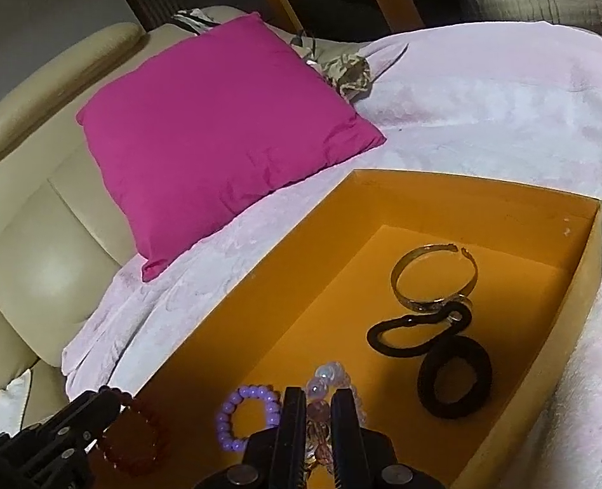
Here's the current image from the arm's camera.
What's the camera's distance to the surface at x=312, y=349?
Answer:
About 26.8 cm
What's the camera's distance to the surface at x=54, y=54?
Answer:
About 314.3 cm
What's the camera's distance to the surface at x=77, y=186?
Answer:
About 60.2 cm
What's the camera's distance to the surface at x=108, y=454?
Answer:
About 21.5 cm
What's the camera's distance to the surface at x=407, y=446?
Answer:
About 17.6 cm
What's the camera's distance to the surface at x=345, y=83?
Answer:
About 58.6 cm
